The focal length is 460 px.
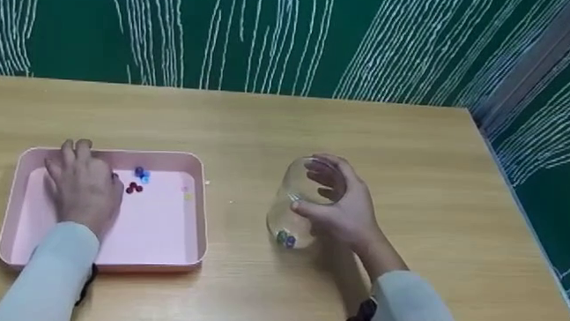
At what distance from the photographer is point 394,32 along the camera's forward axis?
0.822 m

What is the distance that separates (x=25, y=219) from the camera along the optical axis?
60.3cm

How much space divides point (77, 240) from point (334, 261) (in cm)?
36.9

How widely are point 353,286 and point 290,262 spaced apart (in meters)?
0.092

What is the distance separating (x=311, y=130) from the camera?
850 mm

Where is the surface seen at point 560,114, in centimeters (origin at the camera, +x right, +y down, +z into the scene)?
(46.0, -7.9, 87.5)

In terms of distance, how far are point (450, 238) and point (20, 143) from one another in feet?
2.281

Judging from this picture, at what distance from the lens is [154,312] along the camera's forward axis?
0.584 metres

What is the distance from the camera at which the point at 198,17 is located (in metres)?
0.730

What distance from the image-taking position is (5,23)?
0.678 metres

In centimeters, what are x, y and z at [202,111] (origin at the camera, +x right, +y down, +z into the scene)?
(-14.5, -8.7, 80.9)

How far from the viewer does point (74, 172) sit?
58.6 centimetres

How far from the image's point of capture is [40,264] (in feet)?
1.457

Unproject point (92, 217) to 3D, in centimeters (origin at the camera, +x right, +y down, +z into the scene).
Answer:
(-24.3, 7.2, 56.1)

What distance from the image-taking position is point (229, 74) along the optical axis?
2.750 feet

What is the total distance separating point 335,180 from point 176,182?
0.784 feet
